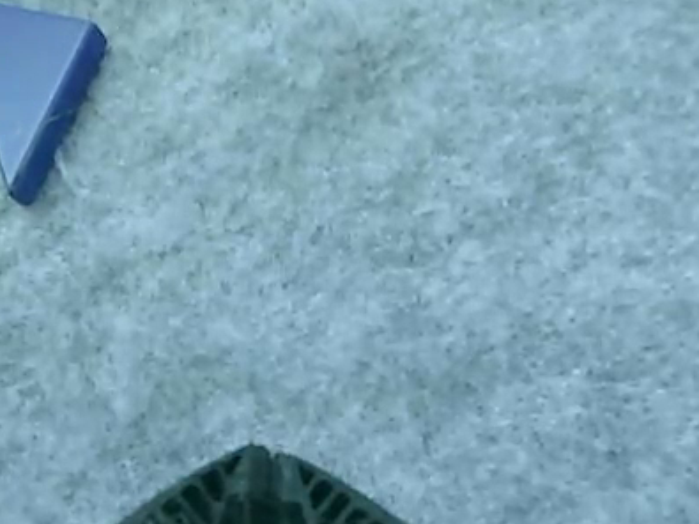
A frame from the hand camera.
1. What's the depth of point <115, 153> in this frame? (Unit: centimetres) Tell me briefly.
The camera sees point <115, 153> at a depth of 19.0 centimetres.
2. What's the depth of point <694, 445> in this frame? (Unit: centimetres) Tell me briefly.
The camera sees point <694, 445> at a depth of 14.1 centimetres.
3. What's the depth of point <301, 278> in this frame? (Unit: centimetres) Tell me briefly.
The camera sees point <301, 278> at a depth of 16.8 centimetres.
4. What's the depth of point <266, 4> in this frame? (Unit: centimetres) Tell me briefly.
The camera sees point <266, 4> at a depth of 19.7 centimetres.
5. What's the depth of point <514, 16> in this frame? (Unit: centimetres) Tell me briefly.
The camera sees point <514, 16> at a depth of 18.1 centimetres.
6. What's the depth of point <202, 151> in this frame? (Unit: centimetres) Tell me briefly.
The camera sees point <202, 151> at a depth of 18.5 centimetres.
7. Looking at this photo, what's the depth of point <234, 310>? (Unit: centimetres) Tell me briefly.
The camera sees point <234, 310> at a depth of 16.8 centimetres.
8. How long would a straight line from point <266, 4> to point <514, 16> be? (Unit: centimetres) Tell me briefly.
The distance separating point <266, 4> and point <514, 16> is roughly 5.9 centimetres.
